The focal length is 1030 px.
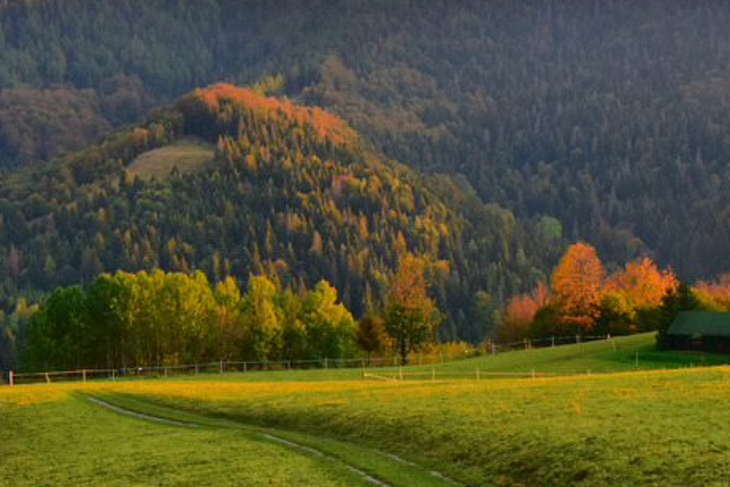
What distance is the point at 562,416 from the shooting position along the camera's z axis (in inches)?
1875

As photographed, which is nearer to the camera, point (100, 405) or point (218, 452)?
point (218, 452)

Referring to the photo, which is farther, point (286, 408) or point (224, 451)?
point (286, 408)

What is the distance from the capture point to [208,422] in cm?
6229

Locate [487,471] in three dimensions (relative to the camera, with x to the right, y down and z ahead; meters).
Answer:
(4.60, 8.51, 38.40)

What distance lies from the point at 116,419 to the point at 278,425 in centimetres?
1169

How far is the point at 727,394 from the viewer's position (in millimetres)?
52300

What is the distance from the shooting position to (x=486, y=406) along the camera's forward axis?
178ft

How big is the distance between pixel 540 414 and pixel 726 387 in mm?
13629

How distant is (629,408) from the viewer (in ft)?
161

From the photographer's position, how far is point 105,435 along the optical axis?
55703 millimetres

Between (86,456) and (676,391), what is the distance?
103 feet

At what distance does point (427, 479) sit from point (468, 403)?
18.4 metres

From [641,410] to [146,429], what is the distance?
89.4 feet

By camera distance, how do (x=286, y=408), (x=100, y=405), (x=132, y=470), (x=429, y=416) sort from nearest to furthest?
(x=132, y=470), (x=429, y=416), (x=286, y=408), (x=100, y=405)

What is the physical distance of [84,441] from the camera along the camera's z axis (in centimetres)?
5428

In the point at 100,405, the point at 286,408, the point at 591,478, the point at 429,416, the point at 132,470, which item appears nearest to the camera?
the point at 591,478

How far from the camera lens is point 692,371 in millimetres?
74295

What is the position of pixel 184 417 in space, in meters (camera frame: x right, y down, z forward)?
(-11.20, 10.90, 65.66)

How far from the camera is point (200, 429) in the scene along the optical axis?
189ft

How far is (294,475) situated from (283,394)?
3764 centimetres

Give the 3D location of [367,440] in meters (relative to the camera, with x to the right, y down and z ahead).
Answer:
(0.15, 9.39, 49.56)
